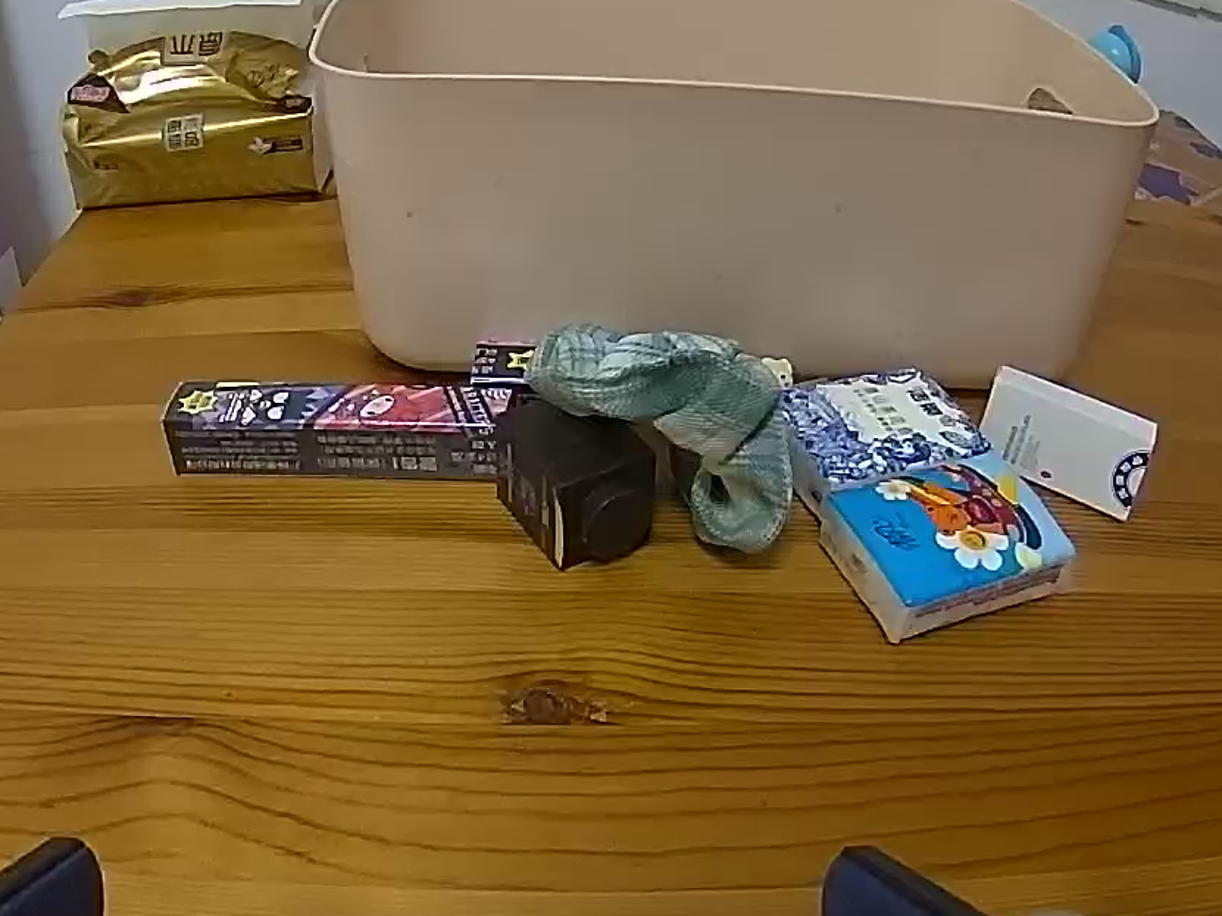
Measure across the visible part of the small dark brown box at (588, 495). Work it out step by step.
Actual span ≈ 4.9 cm
Opposite edges: (496, 468), (654, 515)
Apparent span = √((654 − 496)² + (515 − 468)²) = 165 px
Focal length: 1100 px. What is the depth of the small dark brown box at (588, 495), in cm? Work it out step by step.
Depth = focal length × actual span / apparent span = 1100 × 4.9 / 165 = 32.7 cm
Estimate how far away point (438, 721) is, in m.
0.281
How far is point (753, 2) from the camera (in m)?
0.442
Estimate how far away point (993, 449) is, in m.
0.341
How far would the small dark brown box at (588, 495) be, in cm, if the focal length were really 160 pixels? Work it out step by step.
Depth = focal length × actual span / apparent span = 160 × 4.9 / 165 = 4.8 cm
